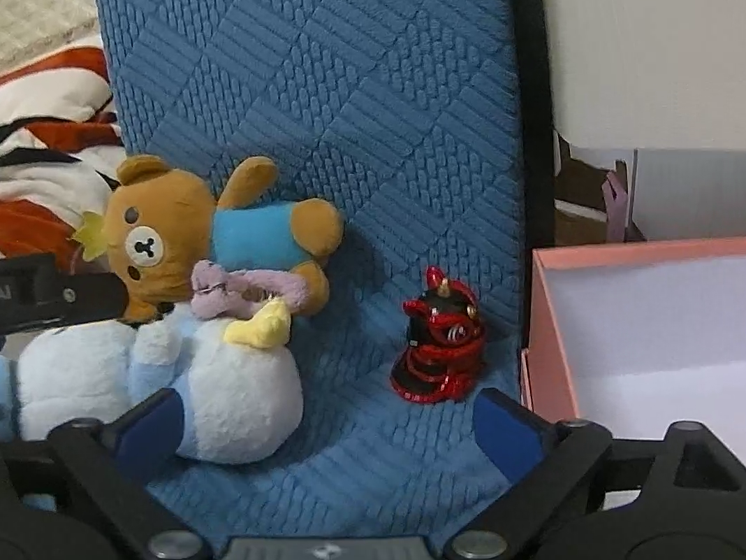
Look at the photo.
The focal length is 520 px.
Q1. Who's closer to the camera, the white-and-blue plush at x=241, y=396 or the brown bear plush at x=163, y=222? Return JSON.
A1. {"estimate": "white-and-blue plush"}

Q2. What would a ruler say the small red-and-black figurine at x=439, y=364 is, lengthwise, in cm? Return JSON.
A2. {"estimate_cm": 9.1}

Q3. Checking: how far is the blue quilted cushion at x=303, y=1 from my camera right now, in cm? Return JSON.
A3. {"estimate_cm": 35.3}

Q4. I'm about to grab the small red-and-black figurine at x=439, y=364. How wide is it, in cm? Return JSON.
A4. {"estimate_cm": 5.6}

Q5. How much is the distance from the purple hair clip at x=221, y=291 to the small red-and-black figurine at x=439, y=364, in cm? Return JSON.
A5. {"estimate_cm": 16.3}

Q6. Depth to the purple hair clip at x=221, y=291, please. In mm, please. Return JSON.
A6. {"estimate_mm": 353}

